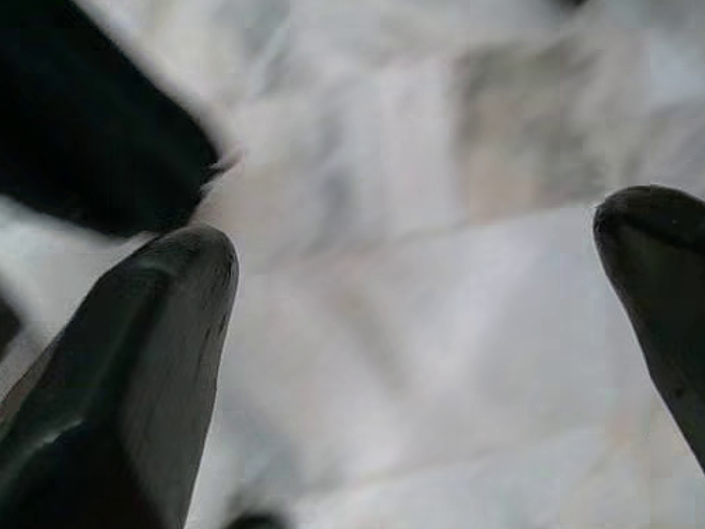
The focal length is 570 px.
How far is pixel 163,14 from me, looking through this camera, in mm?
Approx. 913 millimeters.
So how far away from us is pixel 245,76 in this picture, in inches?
Approx. 34.9 inches.
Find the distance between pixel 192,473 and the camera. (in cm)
Approx. 8.2 centimeters.
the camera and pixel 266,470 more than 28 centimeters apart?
Yes.
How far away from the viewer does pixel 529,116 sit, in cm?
Approx. 87.9 centimeters.
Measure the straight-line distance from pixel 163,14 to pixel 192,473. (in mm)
Approx. 973 millimeters.
